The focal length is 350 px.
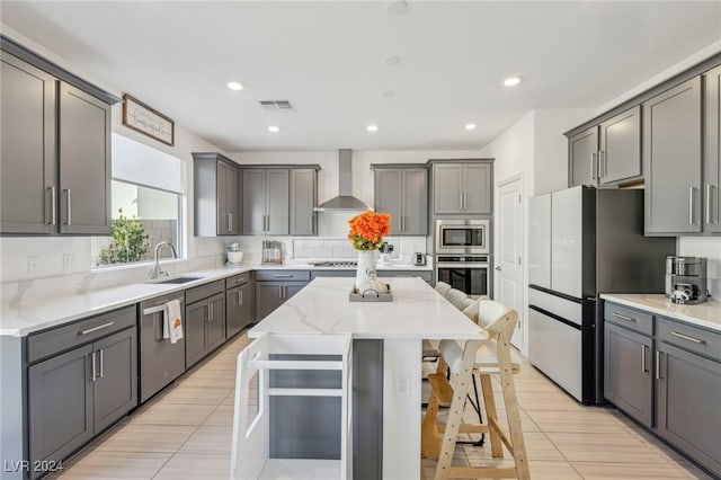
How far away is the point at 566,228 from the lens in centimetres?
292

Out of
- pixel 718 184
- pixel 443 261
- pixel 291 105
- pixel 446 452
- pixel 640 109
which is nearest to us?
pixel 446 452

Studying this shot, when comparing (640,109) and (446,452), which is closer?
(446,452)

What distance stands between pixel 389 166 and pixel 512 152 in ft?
5.64

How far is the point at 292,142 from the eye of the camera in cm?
502

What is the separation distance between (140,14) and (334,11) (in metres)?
1.15

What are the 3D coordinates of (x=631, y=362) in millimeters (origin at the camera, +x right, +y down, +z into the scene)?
(1874, 845, 2420)

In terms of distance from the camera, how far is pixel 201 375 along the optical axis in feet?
11.1

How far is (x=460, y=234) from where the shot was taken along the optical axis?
4.90 m

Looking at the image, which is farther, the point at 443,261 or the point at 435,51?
the point at 443,261

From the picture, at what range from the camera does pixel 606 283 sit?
8.84ft

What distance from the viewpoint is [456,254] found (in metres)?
4.89

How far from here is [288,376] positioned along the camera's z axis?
173 cm

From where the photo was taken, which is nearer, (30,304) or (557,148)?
(30,304)

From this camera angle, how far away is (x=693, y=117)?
89.1 inches

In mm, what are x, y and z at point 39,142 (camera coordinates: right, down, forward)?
(-1873, -569, 2045)

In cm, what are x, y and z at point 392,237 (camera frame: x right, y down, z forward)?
(50, -4, 546)

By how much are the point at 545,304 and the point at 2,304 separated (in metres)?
4.05

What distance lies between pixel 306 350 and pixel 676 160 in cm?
274

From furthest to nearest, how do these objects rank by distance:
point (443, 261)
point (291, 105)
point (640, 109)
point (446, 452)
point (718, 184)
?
point (443, 261) → point (291, 105) → point (640, 109) → point (718, 184) → point (446, 452)

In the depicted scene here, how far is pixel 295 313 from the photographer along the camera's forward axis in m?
2.02

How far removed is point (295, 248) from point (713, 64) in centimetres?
488

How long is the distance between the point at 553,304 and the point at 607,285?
505mm
